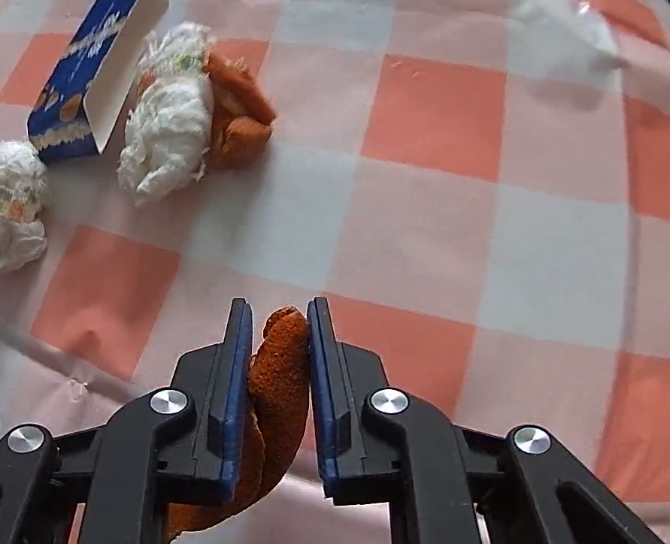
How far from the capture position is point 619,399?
14.2 cm

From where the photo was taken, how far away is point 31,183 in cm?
16.4

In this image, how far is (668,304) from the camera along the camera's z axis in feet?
0.489

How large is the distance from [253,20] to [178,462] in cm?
21.1

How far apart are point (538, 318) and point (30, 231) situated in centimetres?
20.5

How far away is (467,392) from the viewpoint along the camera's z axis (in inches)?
5.91

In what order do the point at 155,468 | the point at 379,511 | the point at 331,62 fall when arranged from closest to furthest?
the point at 155,468, the point at 379,511, the point at 331,62

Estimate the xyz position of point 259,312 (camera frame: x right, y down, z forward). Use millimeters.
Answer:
(-27, 15, 164)

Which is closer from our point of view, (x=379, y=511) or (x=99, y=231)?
(x=379, y=511)

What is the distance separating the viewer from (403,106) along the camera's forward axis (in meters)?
0.185

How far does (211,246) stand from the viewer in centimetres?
17.4

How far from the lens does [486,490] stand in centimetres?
7.2

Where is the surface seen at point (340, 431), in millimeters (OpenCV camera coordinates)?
(1, 28, 77)

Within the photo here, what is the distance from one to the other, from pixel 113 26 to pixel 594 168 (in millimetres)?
224

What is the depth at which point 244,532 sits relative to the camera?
0.140m

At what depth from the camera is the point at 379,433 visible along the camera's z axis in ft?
0.258

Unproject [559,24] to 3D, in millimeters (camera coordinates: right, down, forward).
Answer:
(114, -114, 183)

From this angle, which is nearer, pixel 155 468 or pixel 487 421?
pixel 155 468

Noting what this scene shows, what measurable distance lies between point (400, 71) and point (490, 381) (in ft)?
0.437

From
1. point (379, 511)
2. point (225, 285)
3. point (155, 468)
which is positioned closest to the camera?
point (155, 468)

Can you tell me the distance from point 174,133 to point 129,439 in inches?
4.92

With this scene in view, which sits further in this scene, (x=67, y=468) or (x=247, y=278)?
(x=247, y=278)
